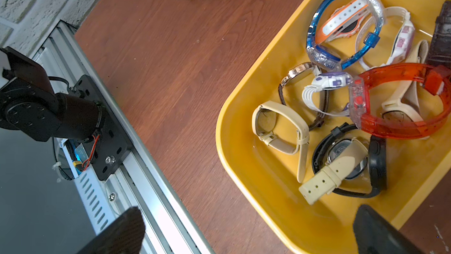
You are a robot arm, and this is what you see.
(1) From the jaws, how far left or right is the beige watch @ 265,114, in millimeters?
Solution: right: 14
(2) From the jaws, how far left or right is the red translucent watch @ 433,77, in millimeters?
Solution: right: 149
(3) The beige watch @ 265,114: still ahead of the fingertips after they advance 80 mm in the direction they face?
Solution: yes
(4) Up or down, and how much, to bring the fingers in line with the red translucent watch @ 433,77 in the wrist camera picture, in millimeters?
Solution: up: 23
(5) how far till the fingertips are even with the red translucent watch @ 433,77
Answer in millimeters. Just the number.
Solution: 104
